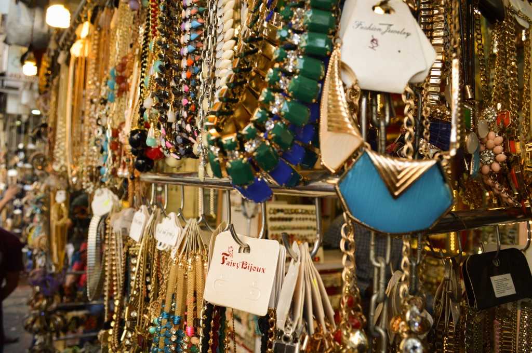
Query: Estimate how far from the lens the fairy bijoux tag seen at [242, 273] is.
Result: 17.1 inches.
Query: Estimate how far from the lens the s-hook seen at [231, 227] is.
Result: 17.9 inches.
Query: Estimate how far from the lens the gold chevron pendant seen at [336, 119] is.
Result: 13.3 inches.
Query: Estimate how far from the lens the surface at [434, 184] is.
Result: 12.9 inches.
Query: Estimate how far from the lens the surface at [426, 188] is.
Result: 12.9 inches.
